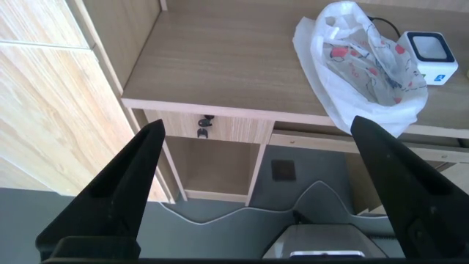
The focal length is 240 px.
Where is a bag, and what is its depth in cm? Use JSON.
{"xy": [366, 62], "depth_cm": 57.2}
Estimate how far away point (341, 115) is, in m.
0.459
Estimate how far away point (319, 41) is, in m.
0.488
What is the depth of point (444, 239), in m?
0.072
